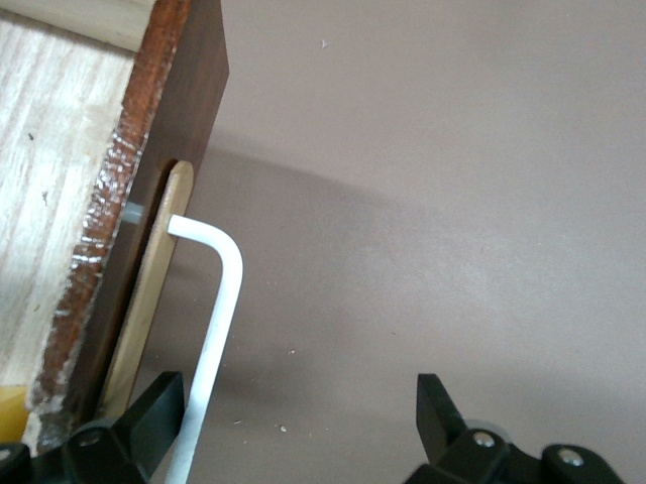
Operator: What lateral offset do the fingertips have to make up to be aligned with the white U-shaped handle near (210,334) (inches)? Answer in a sentence.
Robot: To line the gripper up with the white U-shaped handle near (210,334), it needs to move 1.2 in to the left.
Operator: What's the vertical misalignment between the gripper heading and the white U-shaped handle near (210,334), seen in the wrist cam (inches)? Answer in a sentence.
Robot: The TCP, moving up or down in the tool frame to center on the white U-shaped handle near (210,334), needs to go 1.3 in up.
